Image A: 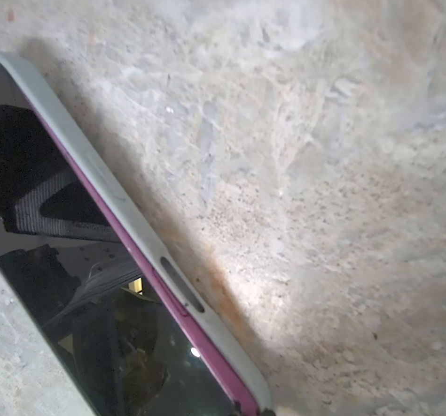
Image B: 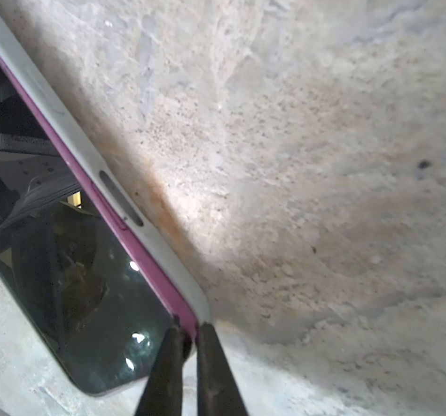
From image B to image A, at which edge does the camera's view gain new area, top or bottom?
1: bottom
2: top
2
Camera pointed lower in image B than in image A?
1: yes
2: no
1
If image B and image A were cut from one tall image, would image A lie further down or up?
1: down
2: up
2
